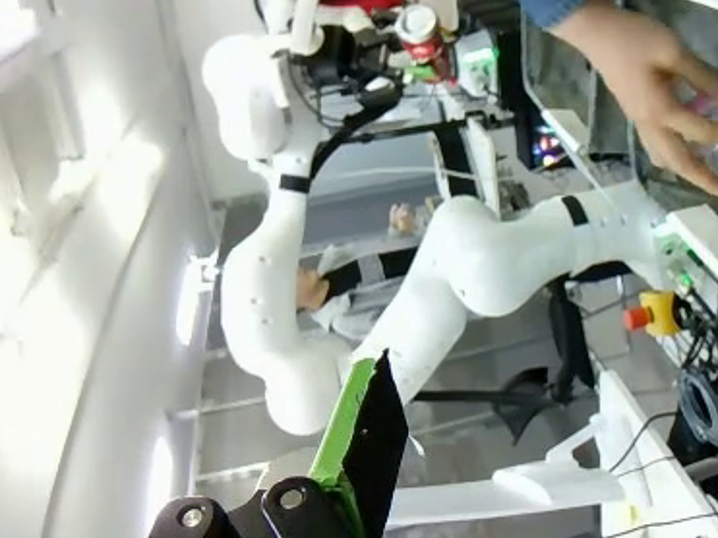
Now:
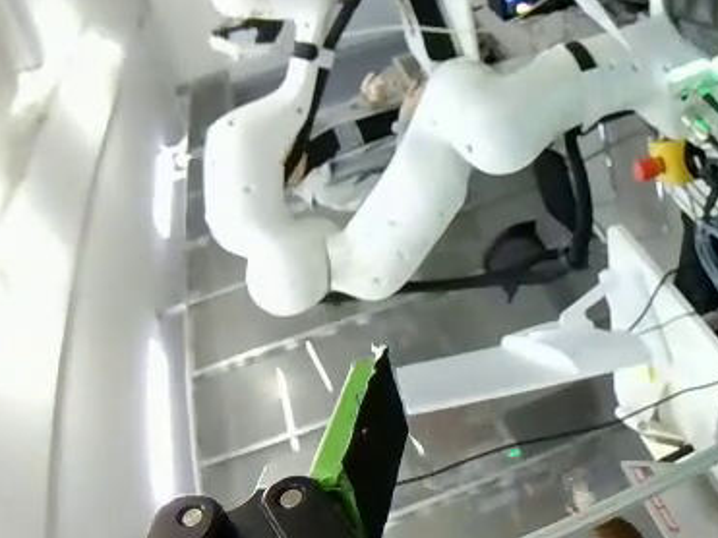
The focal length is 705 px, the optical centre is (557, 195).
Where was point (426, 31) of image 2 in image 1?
[452, 176]
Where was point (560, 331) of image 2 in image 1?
[545, 467]
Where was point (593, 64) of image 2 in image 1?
[584, 217]
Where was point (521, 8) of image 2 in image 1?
[547, 160]
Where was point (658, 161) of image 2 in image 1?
[647, 311]
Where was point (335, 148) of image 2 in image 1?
[357, 279]
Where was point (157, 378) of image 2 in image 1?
[161, 475]
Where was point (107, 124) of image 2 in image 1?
[140, 225]
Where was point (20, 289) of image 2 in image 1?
[36, 365]
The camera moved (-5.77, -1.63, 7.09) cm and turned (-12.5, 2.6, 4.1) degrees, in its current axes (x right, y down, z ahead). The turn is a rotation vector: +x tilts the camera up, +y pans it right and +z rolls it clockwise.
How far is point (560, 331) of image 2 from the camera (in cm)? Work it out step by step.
In image 1: (545, 467)
Lens distortion: too large to triangulate
Depth by eye ≈ 122.5 cm
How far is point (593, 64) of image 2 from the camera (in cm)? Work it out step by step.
In image 1: (584, 217)
Lens distortion: small
With the camera's turn undone = (584, 217) rotated by (12.5, -2.6, -4.1) degrees = (548, 61)
Parallax in x = 548 - 593 = -45 px
Pixels from centre = 548 - 557 = -9 px
Depth = (focal length * move right - pixels from centre * move ahead) / parallax = (705 * (-5.77) - (-9) * 7.09) / (-45) = (-4067.85 - (-63.81)) / (-45) = -4004.04 / (-45) = 89.0 cm
